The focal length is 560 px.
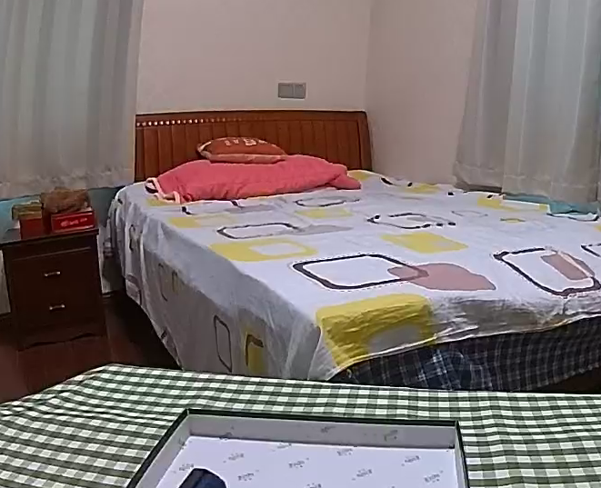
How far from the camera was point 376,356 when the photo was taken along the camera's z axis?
0.891 meters

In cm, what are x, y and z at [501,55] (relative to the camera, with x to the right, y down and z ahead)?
(83.8, -85.7, 226.4)

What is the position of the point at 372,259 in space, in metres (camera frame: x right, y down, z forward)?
(0.157, 0.034, 1.214)

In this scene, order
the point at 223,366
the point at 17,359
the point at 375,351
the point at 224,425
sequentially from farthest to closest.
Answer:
the point at 17,359 → the point at 223,366 → the point at 375,351 → the point at 224,425

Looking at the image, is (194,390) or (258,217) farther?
(258,217)

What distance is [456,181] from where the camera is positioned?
2571 millimetres

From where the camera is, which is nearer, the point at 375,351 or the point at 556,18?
the point at 375,351

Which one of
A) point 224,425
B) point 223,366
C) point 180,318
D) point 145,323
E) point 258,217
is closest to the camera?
point 224,425

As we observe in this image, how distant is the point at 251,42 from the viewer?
9.746 feet

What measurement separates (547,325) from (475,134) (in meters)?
1.514

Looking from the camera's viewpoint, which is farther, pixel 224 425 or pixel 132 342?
pixel 132 342

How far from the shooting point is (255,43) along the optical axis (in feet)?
9.772

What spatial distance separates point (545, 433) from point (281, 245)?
87.2 cm

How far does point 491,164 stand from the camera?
234.6 cm

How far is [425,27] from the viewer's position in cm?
282.3

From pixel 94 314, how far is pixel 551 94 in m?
2.151

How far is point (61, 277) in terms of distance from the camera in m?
2.321

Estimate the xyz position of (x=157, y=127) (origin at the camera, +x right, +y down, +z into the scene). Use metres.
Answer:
(-0.745, -0.591, 2.744)

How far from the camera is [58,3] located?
2.359 meters

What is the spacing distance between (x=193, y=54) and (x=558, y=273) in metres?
2.288

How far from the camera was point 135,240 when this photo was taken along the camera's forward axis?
2.114 meters

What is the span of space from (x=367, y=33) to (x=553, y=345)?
8.706ft

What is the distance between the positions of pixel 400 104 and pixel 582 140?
1.324 m
